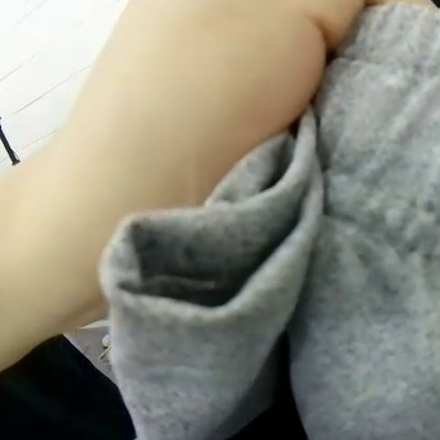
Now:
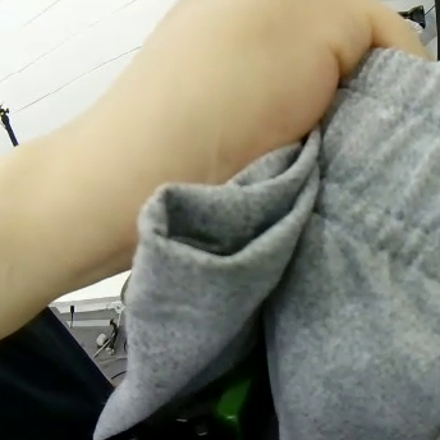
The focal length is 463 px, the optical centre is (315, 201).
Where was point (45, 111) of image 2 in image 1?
[38, 115]
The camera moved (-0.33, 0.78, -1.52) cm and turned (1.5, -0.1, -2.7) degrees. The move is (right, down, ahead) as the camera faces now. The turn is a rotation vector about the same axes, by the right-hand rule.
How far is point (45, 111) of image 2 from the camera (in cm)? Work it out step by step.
Same point in image 1: (38, 115)
Lens distortion: too large to triangulate
Depth by eye: about 201.3 cm
